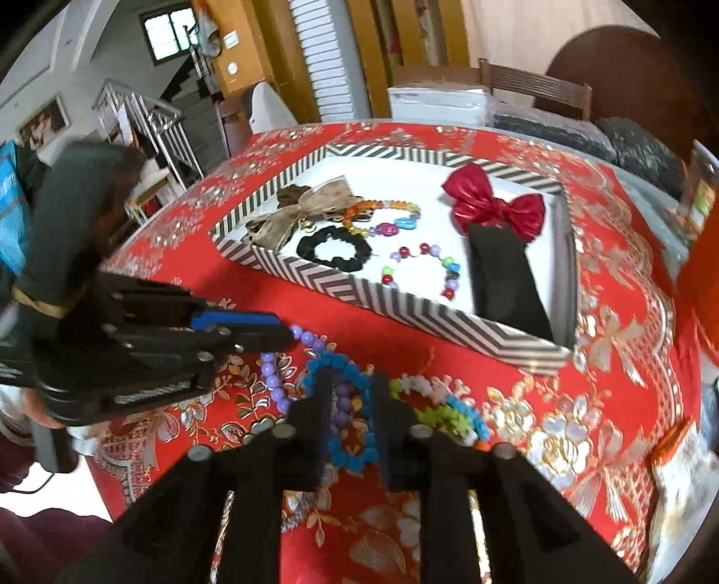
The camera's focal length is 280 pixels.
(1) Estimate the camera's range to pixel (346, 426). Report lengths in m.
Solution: From the viewpoint of this photo, pixel (346, 426) is 0.150m away.
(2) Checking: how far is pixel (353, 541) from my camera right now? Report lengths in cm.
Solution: Along the camera's viewing axis, pixel (353, 541) is 10.7cm out.
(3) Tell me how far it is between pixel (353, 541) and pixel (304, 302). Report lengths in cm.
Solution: Going straight from pixel (353, 541) to pixel (304, 302) covers 17.6cm.
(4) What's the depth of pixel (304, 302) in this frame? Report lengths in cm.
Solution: Measured from the camera, pixel (304, 302) is 22.0cm away.
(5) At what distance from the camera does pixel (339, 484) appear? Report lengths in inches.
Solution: Pixel (339, 484) lies at roughly 5.2in from the camera.
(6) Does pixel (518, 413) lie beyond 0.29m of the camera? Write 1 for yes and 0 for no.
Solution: 0
